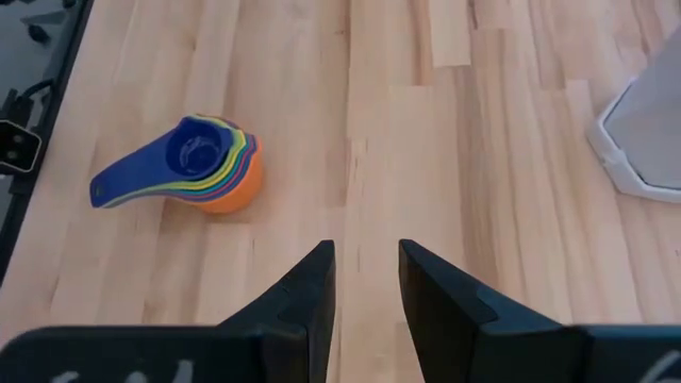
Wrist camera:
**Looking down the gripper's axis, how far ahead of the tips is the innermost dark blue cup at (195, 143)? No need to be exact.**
20 centimetres

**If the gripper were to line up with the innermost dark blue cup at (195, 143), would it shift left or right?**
left

